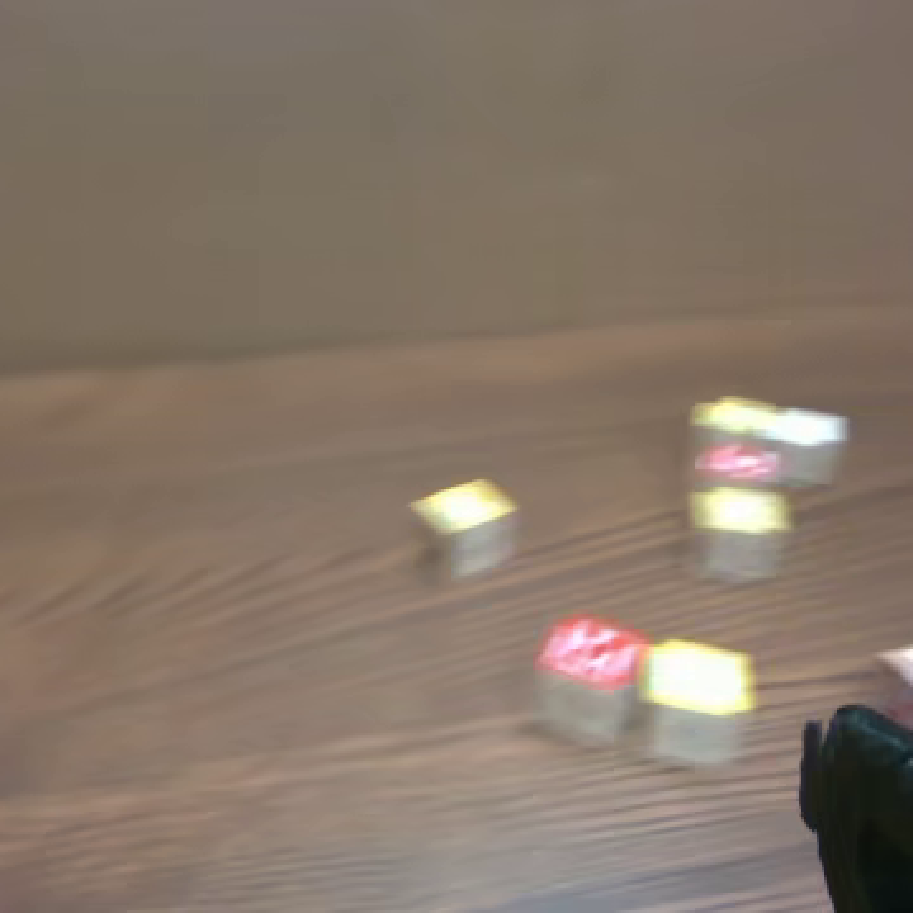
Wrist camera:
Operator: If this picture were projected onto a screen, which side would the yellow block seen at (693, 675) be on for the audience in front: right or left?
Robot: right
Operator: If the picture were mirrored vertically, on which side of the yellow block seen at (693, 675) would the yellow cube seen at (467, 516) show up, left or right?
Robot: left
